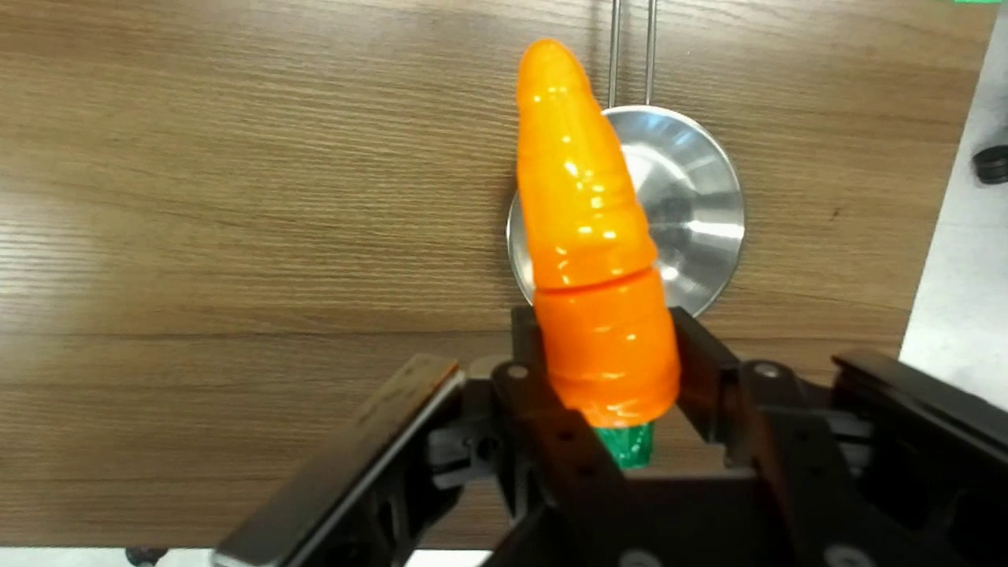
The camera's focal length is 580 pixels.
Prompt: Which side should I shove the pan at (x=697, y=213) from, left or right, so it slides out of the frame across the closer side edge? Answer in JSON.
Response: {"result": "left"}

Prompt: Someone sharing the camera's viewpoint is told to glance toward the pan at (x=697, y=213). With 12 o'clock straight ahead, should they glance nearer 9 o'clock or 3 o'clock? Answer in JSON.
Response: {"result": "3 o'clock"}

